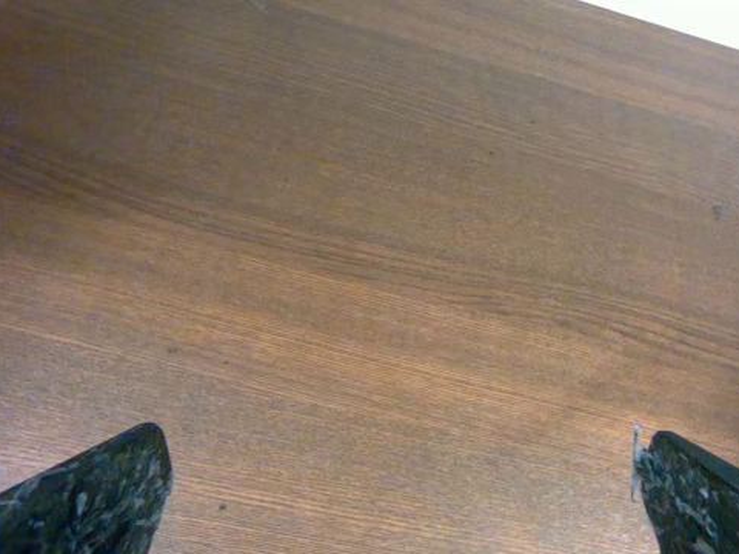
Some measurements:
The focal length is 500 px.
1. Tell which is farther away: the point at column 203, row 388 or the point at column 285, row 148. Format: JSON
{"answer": "point at column 285, row 148"}
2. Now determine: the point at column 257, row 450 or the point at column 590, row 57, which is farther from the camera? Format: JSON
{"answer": "point at column 590, row 57"}
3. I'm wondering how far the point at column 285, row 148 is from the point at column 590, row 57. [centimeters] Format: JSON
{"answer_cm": 35.3}
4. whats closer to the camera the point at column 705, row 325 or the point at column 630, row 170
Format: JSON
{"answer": "point at column 705, row 325"}
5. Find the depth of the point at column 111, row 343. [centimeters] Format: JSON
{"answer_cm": 36.2}
